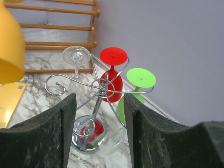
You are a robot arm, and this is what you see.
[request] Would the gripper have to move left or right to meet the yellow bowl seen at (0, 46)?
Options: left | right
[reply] left
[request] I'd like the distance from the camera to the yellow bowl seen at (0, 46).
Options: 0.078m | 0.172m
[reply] 0.172m
